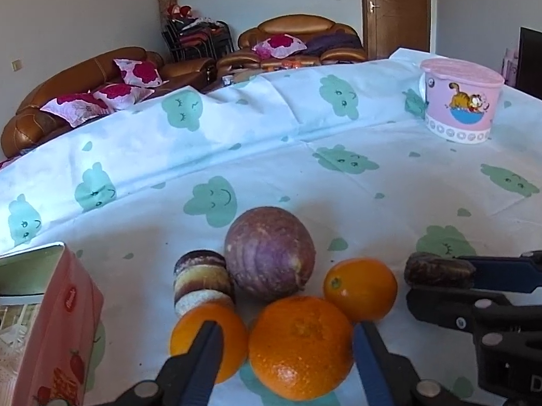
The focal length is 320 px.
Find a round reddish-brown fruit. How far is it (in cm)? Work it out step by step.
Location: (269, 250)
Endpoints: (227, 265), (311, 239)
Span in pixels = sqrt((311 - 227)^2 + (265 - 239)^2) = 88 px
Physical span ≈ 4.4 cm
Distance = focal length * physical span / span in pixels = 320 * 4.4 / 88 = 16.0 cm
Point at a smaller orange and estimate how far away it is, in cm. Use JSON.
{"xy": [362, 287], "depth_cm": 14.0}
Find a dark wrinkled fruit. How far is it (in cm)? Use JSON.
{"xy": [425, 268], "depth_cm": 15.0}
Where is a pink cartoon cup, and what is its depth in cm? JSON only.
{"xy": [459, 91], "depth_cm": 27.0}
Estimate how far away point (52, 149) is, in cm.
26.0
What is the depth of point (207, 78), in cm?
276.2
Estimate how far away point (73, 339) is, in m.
0.14
